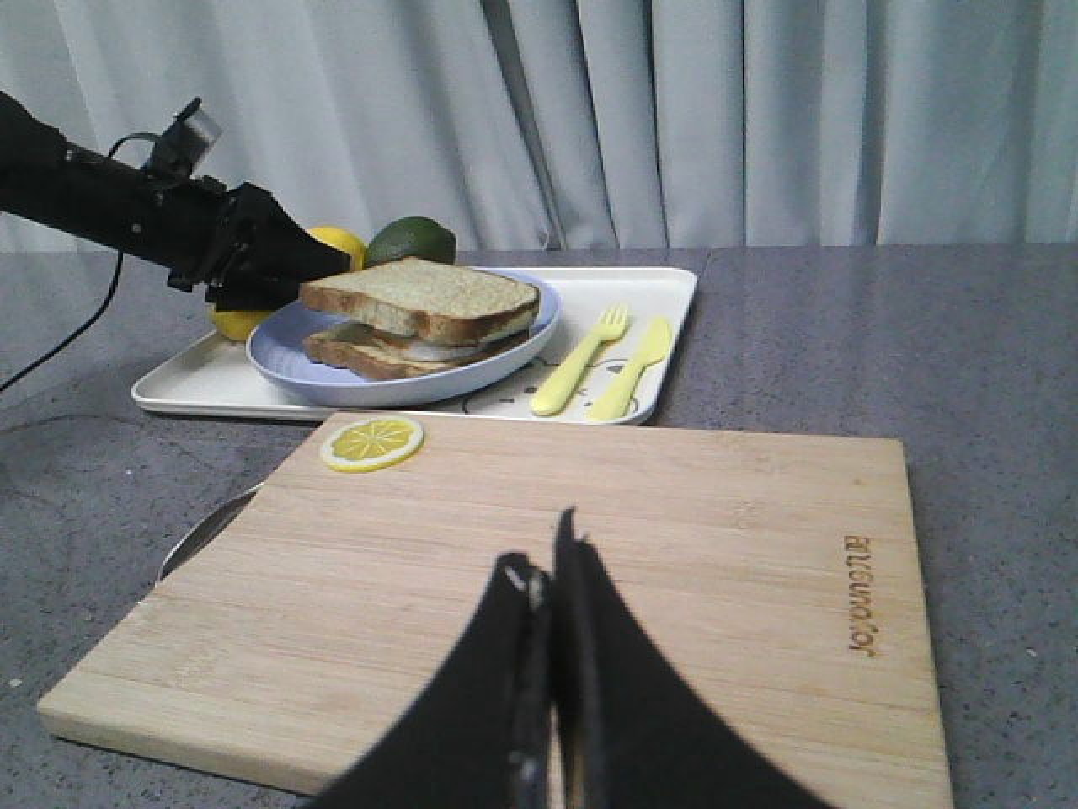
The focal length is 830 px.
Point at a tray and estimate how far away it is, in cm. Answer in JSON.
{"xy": [211, 380], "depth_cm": 62.5}
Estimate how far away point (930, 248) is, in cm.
71.1
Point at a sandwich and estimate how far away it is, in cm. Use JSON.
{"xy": [421, 316], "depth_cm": 52.3}
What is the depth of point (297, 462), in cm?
47.1
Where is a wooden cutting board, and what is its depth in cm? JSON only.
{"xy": [762, 551], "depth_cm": 35.6}
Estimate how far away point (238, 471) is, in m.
0.505
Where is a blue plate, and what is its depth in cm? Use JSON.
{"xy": [275, 344], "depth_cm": 61.3}
